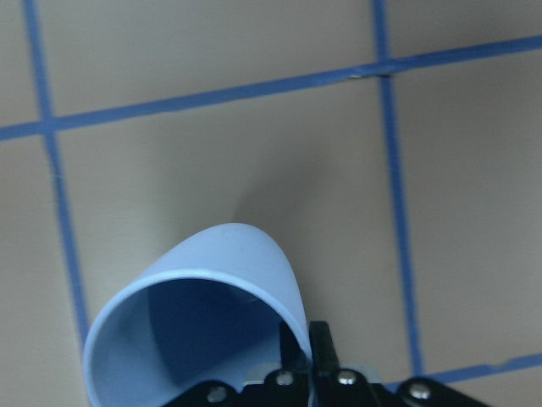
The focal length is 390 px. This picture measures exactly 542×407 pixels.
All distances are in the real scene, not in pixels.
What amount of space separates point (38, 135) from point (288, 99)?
0.18 meters

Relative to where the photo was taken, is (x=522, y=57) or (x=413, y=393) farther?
(x=522, y=57)

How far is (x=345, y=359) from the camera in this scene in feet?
0.98

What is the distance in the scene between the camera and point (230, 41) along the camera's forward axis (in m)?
0.28

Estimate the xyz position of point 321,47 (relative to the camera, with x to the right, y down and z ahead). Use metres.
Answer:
(0.035, -0.115, 0.286)

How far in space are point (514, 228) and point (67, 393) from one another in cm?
36.1

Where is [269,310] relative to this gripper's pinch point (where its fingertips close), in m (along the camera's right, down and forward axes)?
(-0.015, 0.009, 0.086)

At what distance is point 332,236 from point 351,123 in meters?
0.09

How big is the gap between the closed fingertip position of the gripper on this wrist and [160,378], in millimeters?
62

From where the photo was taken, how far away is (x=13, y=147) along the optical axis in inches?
11.27

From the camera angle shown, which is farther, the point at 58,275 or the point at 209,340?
the point at 58,275

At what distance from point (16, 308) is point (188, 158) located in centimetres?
17.0

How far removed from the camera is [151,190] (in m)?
0.29

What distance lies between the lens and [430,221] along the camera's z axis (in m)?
0.29

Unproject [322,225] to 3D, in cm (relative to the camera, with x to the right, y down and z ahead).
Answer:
(3.7, 1.6, 29.4)

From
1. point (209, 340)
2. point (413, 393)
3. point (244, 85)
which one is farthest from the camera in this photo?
point (244, 85)

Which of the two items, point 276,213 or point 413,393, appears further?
point 276,213

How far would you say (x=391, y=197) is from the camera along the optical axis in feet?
0.96

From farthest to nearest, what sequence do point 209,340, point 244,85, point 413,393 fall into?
point 244,85, point 209,340, point 413,393

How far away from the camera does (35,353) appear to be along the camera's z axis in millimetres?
294

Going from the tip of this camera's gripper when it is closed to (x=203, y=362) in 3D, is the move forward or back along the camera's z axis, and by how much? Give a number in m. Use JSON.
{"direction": "forward", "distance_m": 0.024}

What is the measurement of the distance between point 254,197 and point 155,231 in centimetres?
7.8

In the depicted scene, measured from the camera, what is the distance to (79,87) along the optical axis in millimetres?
285

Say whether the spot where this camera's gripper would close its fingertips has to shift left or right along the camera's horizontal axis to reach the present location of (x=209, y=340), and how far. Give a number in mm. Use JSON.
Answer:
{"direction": "left", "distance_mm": 45}

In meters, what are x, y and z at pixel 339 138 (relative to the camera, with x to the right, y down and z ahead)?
(0.049, -0.049, 0.290)

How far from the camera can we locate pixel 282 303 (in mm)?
133

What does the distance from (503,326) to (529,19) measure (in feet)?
0.76
